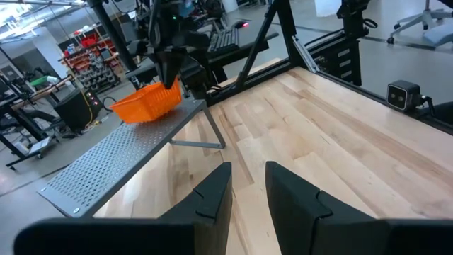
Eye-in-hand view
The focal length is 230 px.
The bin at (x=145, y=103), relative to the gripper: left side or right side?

left

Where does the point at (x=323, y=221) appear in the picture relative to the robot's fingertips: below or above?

below

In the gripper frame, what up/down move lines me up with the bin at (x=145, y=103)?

down by 4.7 cm

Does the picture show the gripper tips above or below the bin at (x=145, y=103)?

below

